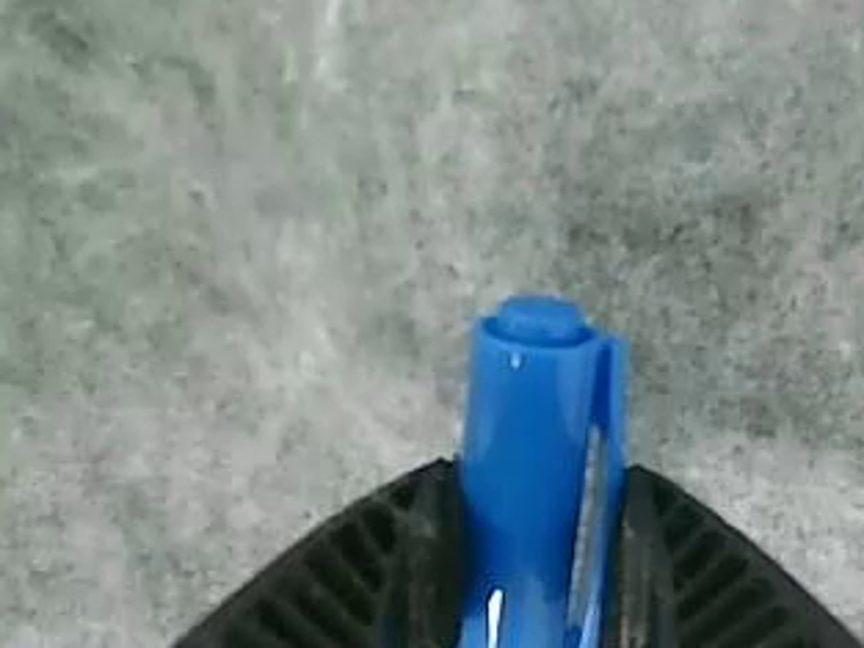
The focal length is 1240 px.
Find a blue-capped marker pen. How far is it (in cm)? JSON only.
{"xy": [545, 376], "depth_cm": 11.4}
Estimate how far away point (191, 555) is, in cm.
14.1
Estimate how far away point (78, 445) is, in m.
0.138
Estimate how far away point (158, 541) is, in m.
0.141
